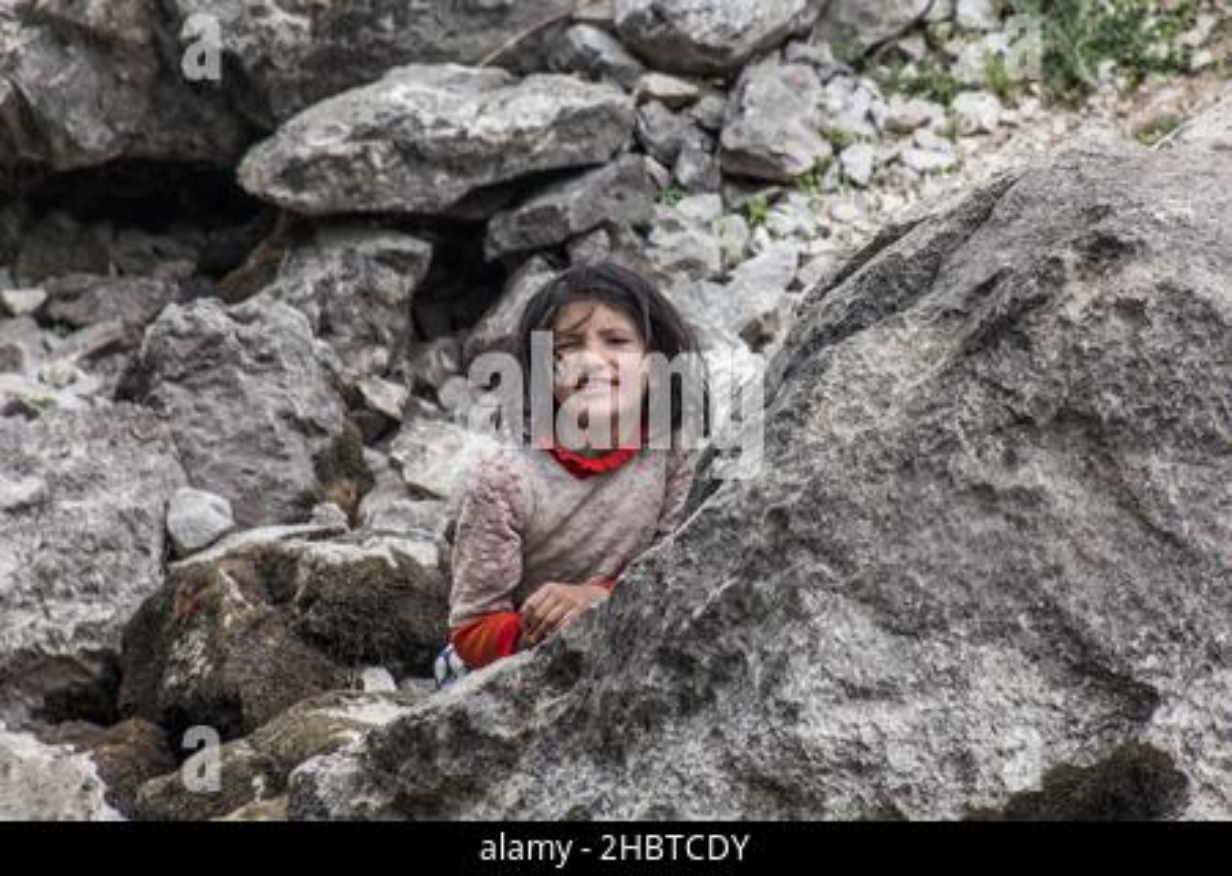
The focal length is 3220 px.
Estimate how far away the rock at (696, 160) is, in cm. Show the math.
Edge pixels: (695, 128), (694, 192)
Real size: about 35.2 cm
Size in pixels = sqrt((695 - 694)^2 + (192 - 128)^2) = 64 px
Distance from the camera = focal length * real size / size in pixels = 3220 * 35.2 / 64 = 1771.0 cm
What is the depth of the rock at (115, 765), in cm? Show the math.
Edge pixels: (47, 727), (133, 815)
Real size: about 33.2 cm
Size in pixels = sqrt((133 - 47)^2 + (815 - 727)^2) = 123 px
Distance from the camera = focal length * real size / size in pixels = 3220 * 33.2 / 123 = 869.1 cm
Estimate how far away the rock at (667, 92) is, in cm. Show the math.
Edge pixels: (635, 82), (700, 97)
Real size: about 37.2 cm
Size in pixels = sqrt((700 - 635)^2 + (97 - 82)^2) = 67 px
Distance from the camera = focal length * real size / size in pixels = 3220 * 37.2 / 67 = 1787.8 cm
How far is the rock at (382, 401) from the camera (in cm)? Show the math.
Edge pixels: (355, 384), (408, 401)
Real size: about 27.8 cm
Size in pixels = sqrt((408 - 355)^2 + (401 - 384)^2) = 56 px
Distance from the camera = focal length * real size / size in pixels = 3220 * 27.8 / 56 = 1598.5 cm
